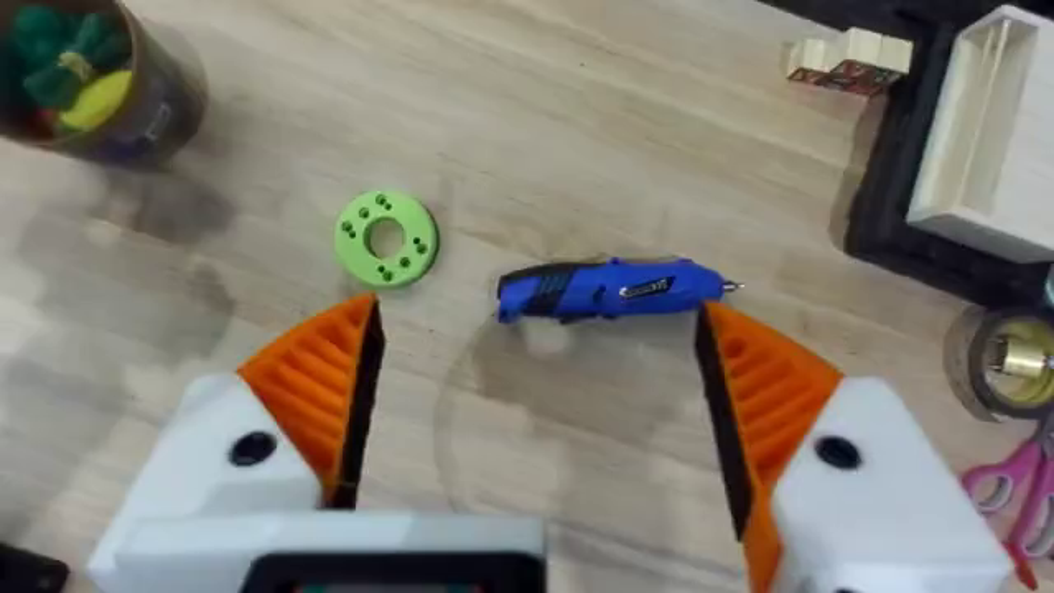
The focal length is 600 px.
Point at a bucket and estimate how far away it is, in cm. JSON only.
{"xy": [155, 121], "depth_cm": 50.2}
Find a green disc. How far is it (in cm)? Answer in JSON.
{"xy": [397, 270], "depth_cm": 53.4}
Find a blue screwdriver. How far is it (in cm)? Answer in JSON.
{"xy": [568, 290], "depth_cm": 52.3}
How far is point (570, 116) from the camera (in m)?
0.57
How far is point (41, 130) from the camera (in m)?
0.49
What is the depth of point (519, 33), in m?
0.58
